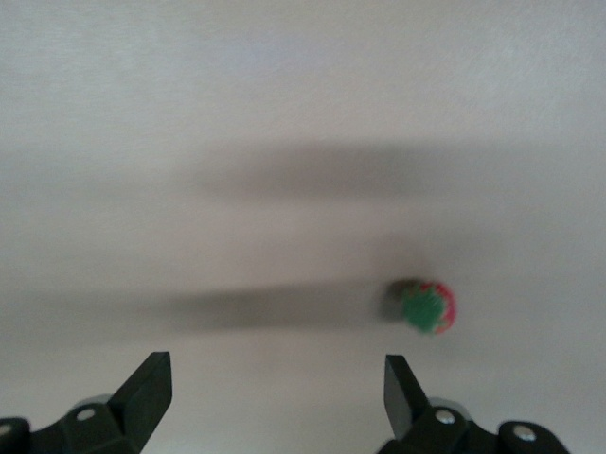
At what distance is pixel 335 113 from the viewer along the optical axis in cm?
19.8

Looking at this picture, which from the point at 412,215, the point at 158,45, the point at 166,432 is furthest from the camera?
the point at 166,432

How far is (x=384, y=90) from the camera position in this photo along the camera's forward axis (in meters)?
0.20

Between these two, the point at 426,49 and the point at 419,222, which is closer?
the point at 426,49

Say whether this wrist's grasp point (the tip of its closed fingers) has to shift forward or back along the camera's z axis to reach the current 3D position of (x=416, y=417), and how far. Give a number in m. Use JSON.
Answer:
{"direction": "back", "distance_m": 0.053}

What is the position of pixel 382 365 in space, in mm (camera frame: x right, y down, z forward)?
(52, 93, 249)

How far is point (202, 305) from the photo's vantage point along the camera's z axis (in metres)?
0.23

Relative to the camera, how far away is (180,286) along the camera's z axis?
0.22 m

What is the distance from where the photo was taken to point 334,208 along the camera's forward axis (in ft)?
0.70

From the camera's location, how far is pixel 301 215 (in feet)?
0.70

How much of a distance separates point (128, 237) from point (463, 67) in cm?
20.9

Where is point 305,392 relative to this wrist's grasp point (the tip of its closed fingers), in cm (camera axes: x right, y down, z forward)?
(1.1, 5.3, 8.7)

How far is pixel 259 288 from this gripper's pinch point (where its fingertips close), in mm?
68

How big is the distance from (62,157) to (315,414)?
22.6cm

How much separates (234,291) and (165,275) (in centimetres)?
4.2

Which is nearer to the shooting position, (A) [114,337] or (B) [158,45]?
(B) [158,45]

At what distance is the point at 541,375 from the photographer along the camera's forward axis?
0.26 meters

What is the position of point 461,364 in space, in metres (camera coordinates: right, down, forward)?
(0.109, 0.095, 0.253)

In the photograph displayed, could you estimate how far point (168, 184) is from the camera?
202 millimetres

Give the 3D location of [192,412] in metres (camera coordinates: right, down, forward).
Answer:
(-0.077, 0.126, 0.248)

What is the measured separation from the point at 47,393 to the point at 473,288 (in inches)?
11.22

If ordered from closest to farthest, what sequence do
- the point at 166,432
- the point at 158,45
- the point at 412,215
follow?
the point at 158,45 → the point at 412,215 → the point at 166,432

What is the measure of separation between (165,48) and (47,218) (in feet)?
0.37

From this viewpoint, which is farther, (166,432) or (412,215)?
(166,432)

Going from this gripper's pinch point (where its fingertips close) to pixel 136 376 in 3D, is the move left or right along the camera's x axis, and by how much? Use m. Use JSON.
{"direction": "left", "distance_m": 0.048}

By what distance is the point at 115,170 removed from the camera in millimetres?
198

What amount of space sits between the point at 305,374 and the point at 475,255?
5.33 inches
